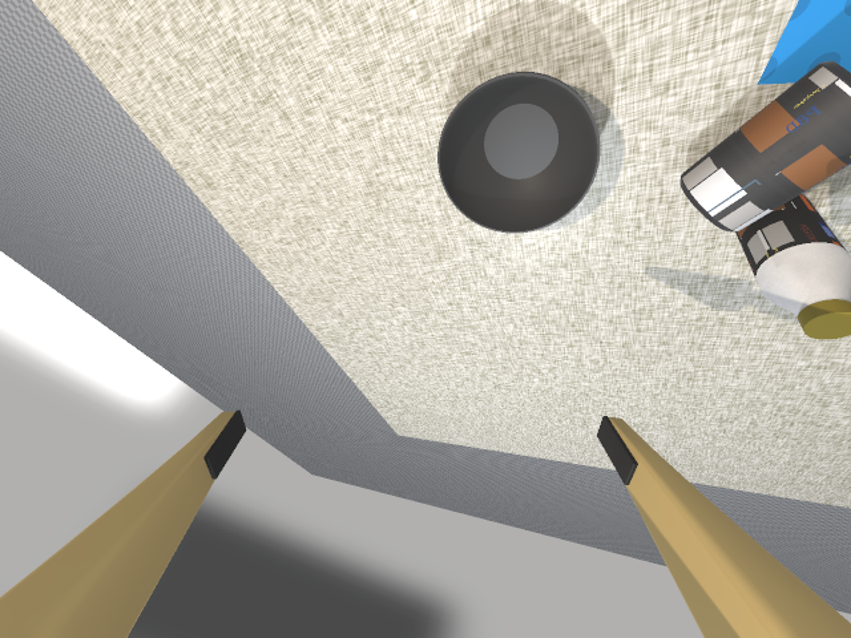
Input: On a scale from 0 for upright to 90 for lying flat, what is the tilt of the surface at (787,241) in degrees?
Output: Approximately 0°
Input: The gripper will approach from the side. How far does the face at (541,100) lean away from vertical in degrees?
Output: Approximately 49°
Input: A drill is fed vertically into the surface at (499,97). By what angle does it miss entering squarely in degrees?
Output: Approximately 45°
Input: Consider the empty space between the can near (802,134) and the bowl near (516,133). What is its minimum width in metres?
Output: Approximately 0.078 meters
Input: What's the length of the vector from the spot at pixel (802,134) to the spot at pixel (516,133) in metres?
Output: Approximately 0.221 meters
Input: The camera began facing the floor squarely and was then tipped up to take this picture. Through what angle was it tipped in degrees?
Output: Approximately 52°
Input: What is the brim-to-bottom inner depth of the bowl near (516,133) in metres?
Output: Approximately 0.053 meters
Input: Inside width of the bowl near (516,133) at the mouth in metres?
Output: Approximately 0.151 meters
